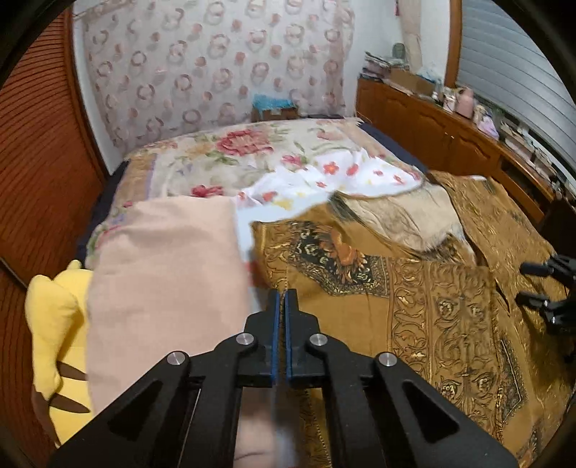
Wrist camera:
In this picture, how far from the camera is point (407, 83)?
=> 116.8 centimetres
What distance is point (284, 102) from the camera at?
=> 157.0 centimetres
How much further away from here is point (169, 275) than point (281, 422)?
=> 5.1 centimetres
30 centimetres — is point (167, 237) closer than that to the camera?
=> Yes
